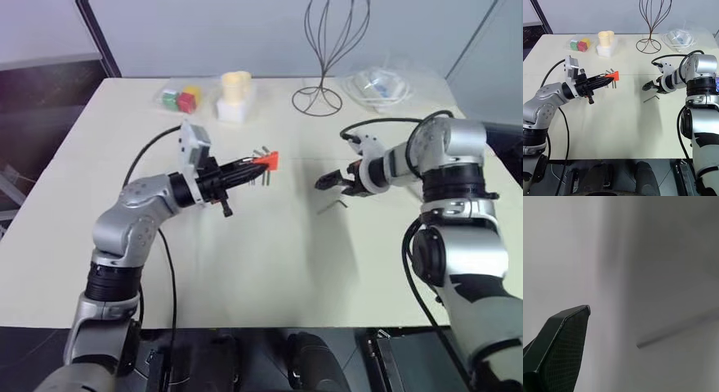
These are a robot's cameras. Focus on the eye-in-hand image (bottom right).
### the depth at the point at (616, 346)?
Approx. 150 mm

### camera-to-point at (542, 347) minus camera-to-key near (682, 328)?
Approx. -61 mm

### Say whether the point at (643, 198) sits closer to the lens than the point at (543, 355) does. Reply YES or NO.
NO

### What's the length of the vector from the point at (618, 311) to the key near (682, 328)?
Approx. 46 mm

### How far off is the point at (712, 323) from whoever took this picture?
Approx. 116 mm

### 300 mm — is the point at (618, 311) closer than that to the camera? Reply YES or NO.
YES

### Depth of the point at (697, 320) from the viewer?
Approx. 120 mm

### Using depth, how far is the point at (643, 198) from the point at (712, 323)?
Approx. 86 mm

